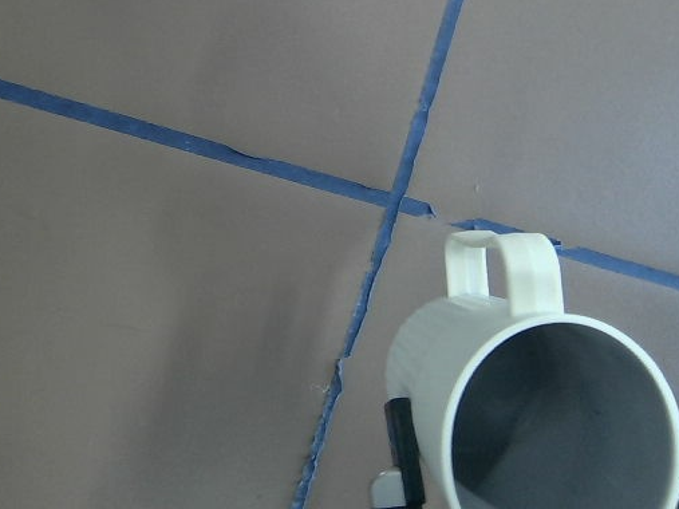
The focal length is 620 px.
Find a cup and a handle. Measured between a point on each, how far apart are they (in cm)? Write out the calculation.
Cup: pixel (545, 409), depth ≈ 25.8 cm
Handle: pixel (533, 277), depth ≈ 19.9 cm
Offset across the image ≈ 7.0 cm
Depth offset = 25.8 - 19.9 = 5.9 cm
Straight-line distance = √(offset across the image² + depth offset²) = √(7.0² + 5.9²) = 9.2 cm
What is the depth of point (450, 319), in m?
0.235
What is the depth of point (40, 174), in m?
0.344
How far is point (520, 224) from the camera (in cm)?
40.9
